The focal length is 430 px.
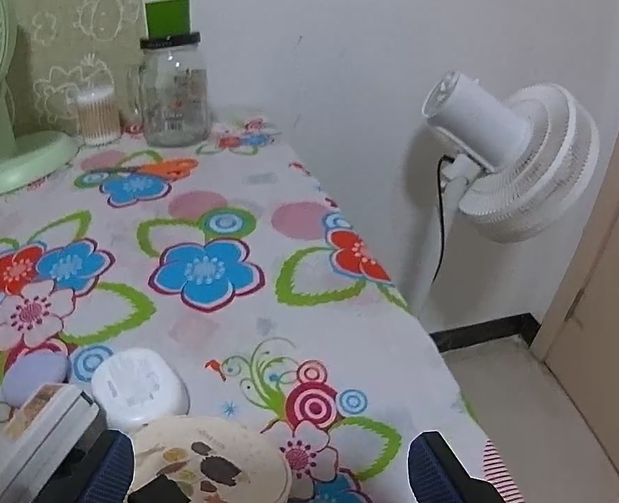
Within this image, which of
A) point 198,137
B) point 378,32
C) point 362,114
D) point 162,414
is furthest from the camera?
point 362,114

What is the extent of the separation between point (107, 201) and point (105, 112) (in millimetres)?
198

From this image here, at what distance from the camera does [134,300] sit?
0.27 metres

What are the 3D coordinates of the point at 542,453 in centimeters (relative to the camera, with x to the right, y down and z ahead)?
(65.1, 51.0, 94.8)

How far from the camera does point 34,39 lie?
473 millimetres

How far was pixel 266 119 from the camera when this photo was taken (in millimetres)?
603

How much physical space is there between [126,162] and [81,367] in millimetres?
313

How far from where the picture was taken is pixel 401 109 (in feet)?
2.39

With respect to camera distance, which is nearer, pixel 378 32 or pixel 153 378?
pixel 153 378

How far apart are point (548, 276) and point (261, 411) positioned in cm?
118.8

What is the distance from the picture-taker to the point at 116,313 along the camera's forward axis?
0.26 meters

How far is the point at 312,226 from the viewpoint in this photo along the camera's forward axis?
35.9cm

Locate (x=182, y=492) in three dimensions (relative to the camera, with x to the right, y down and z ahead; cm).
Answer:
(-4.6, 8.8, 13.6)

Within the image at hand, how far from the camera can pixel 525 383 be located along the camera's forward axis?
3.755ft

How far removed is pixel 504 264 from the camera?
107.1 centimetres

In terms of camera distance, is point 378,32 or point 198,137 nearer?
point 198,137

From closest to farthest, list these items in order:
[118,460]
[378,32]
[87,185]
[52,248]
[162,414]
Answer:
1. [118,460]
2. [162,414]
3. [52,248]
4. [87,185]
5. [378,32]

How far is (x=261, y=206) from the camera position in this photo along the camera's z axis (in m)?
0.38

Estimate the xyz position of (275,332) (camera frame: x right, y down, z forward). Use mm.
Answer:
(-20, 48, 254)

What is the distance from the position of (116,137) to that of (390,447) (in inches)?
20.83

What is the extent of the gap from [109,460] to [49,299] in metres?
0.23

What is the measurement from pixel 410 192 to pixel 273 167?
1.478 feet

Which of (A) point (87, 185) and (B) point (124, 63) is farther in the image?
(B) point (124, 63)
